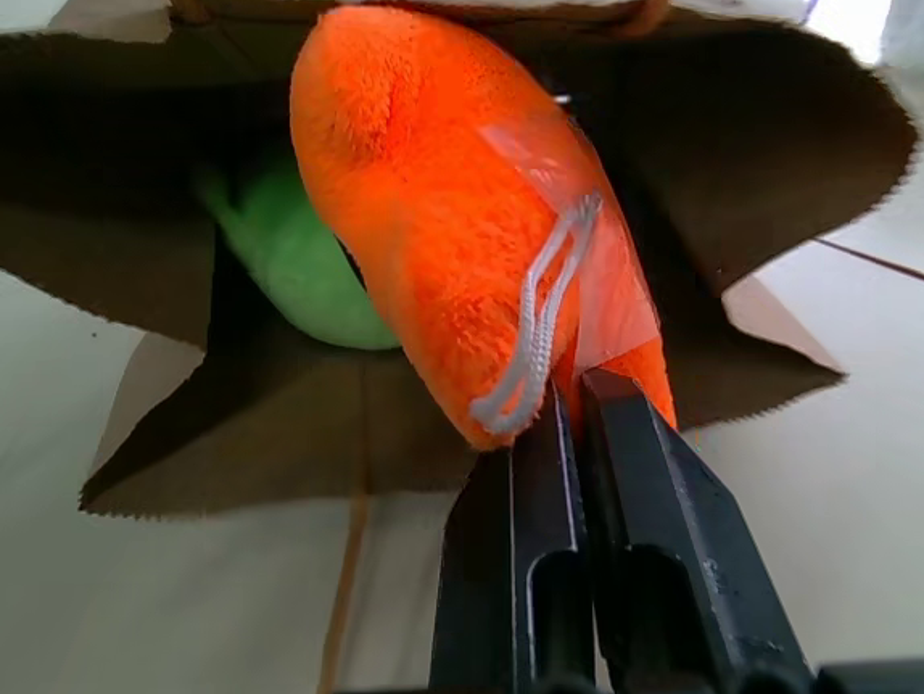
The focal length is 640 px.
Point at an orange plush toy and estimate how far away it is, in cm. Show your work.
Position in the image: (448, 173)
Edge pixels: (346, 7), (575, 376)
Apparent size = √((575 − 346)² + (376 − 7)²) = 434 px
True size ≈ 6.7 cm
Distance = focal length × true size / apparent size = 640 × 6.7 / 434 = 9.9 cm
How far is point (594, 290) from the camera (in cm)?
9.7
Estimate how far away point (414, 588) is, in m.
0.163
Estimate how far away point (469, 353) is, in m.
0.077
